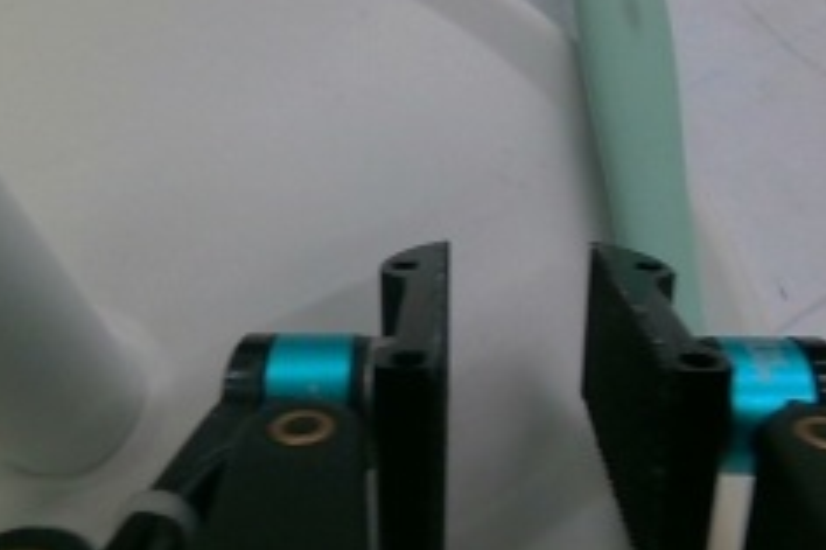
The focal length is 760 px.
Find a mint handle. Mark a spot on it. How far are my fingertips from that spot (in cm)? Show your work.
Where the fingertips would meet: at (513, 325), depth ≈ 11.4 cm
Mint handle: at (635, 82), depth ≈ 12.9 cm
Ahead = object depth − fingertip depth = 12.9 − 11.4 = 1.5 cm
Right of the fingertips ≈ 2.2 cm
Down from the fingertips ≈ -4.0 cm
Distance = √(ahead² + right² + down²) = √(1.5² + 2.2² + (-4.0)²) = 4.8 cm
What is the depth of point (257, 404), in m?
0.075
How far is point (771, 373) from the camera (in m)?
0.076
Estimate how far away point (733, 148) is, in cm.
15.3
